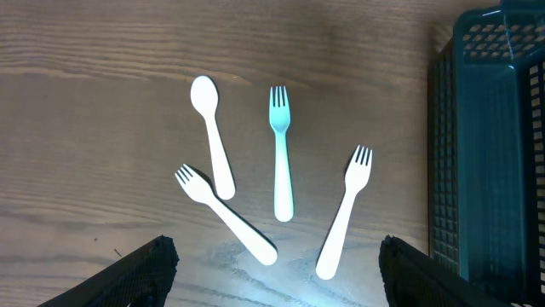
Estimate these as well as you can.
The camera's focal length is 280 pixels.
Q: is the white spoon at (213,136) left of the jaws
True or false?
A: true
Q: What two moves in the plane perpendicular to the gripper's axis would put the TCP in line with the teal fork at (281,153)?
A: It's 8 millimetres right and 75 millimetres down.
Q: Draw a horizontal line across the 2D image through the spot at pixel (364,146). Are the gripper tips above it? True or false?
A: False.
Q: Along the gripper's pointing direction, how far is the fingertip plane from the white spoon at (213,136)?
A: 250 millimetres in the pointing direction.
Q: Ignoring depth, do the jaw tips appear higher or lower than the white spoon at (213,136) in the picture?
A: In the picture, the jaw tips appear lower than the white spoon at (213,136).
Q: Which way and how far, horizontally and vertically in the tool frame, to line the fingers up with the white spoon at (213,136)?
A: Go 77 millimetres left and 60 millimetres down.
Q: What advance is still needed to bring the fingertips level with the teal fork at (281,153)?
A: Roughly 231 millimetres.
